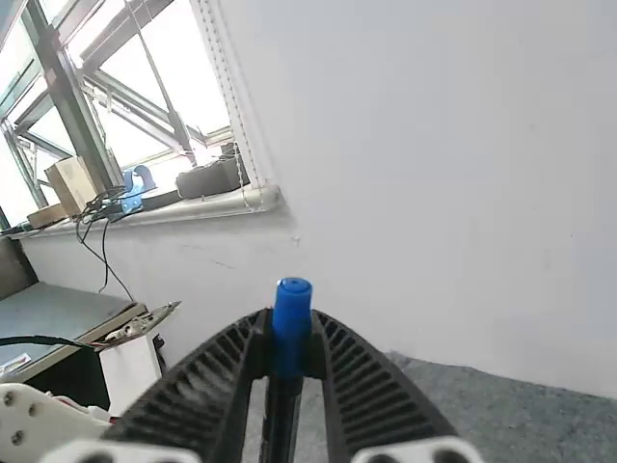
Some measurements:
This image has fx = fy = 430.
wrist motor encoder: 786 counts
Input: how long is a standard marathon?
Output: About 42.2 km
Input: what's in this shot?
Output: A gripper with black ribbed fingers is holding an upright blue and black stick-like object in a room with white walls and a window.
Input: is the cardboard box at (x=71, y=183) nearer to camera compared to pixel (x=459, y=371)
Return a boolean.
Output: false
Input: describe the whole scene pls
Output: Two black ribbed gripper fingers hold a thin upright object with a blue top and a darker lower part. Behind it are a plain white wall and a grey surface, with bright windows at upper left. The sill under the windows has boxes, cables and other clutter on it, and part of a desk shows at the left edge.
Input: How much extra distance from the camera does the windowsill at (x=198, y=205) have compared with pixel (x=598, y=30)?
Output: 51 cm
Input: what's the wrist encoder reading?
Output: The wrist motor encoder reads 786 counts.
